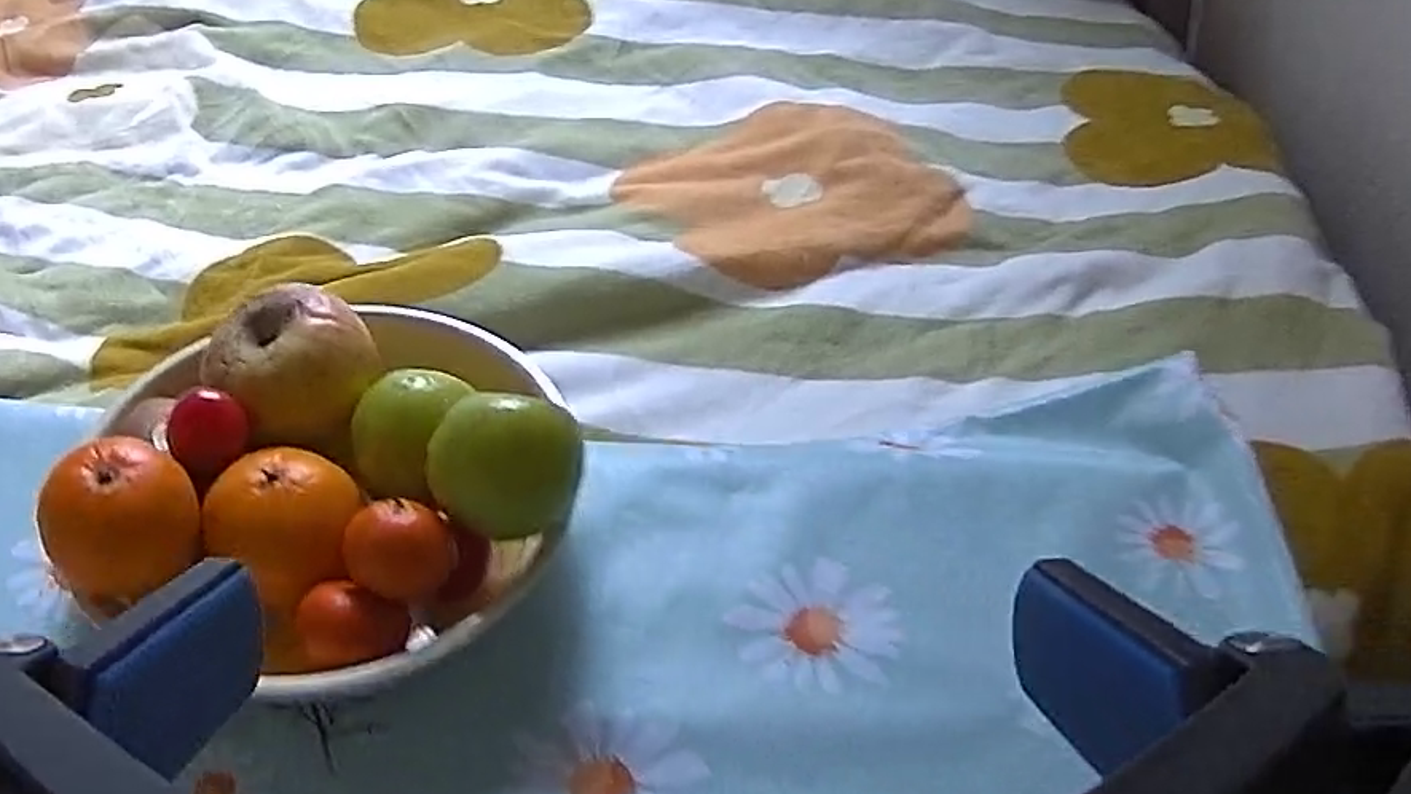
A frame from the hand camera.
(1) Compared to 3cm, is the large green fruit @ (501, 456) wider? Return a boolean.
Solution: true
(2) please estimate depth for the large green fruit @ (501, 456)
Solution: It's about 38.0cm away.
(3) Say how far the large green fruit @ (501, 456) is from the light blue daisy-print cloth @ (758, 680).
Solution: Somewhere around 11.6cm.
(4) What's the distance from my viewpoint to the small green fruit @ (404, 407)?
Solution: It's roughly 42.2cm from the lens.
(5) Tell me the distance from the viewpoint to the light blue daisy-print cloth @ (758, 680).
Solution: Around 38.8cm.
